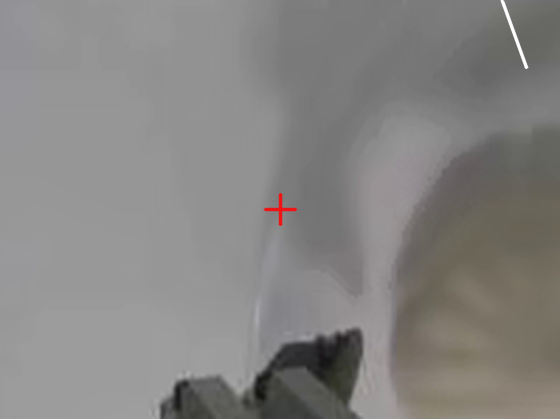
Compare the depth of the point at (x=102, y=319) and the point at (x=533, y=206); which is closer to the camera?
the point at (x=533, y=206)

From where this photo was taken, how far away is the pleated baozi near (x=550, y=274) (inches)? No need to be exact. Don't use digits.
eight inches

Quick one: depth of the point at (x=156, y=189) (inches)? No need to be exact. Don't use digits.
eleven inches

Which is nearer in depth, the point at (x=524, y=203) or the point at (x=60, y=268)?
the point at (x=524, y=203)

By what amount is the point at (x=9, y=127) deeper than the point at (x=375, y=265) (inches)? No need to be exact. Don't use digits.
two inches

